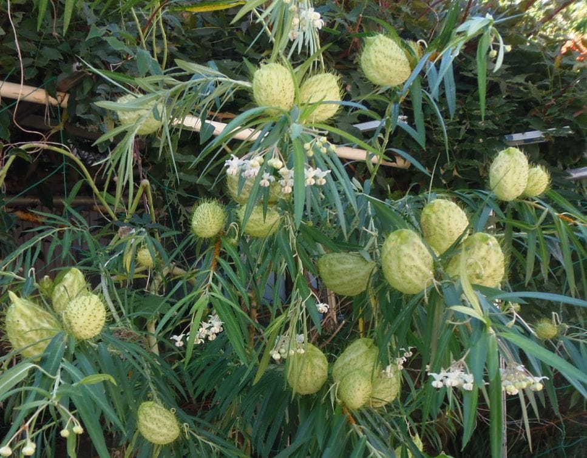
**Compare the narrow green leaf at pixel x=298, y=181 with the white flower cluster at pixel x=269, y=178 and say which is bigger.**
the white flower cluster

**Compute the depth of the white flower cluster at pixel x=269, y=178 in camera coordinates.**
~99.8 centimeters

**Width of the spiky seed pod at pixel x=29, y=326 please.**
~5.8 centimeters

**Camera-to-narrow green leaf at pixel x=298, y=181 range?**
~92.9 centimeters

